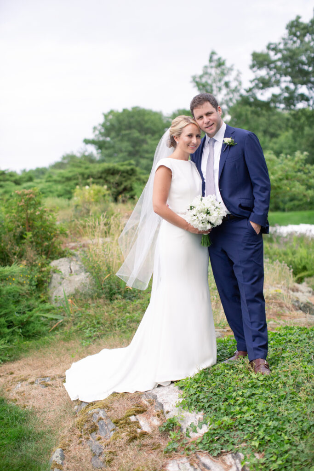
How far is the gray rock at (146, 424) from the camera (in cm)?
312.5
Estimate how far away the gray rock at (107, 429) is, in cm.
321.9
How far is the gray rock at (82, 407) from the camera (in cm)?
378.1
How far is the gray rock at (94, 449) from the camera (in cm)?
305.1
